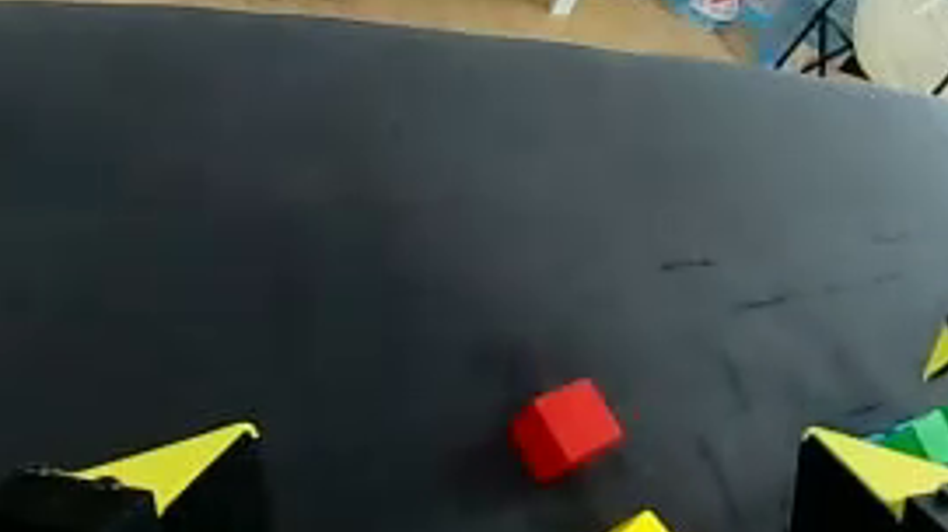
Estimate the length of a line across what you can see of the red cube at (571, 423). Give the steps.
Physical size ≈ 4.0 cm
Edges: (522, 453), (606, 403)
Size in pixels = √((606 - 522)² + (453 - 403)²) = 98 px
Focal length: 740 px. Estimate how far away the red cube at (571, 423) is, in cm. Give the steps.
Depth = focal length · physical size / size in pixels = 740 · 4.0 / 98 = 30.2 cm
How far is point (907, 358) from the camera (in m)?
0.439
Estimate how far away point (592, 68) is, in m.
0.504
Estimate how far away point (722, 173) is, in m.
0.485
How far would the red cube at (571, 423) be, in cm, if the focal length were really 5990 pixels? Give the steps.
Depth = focal length · physical size / size in pixels = 5990 · 4.0 / 98 = 244.5 cm
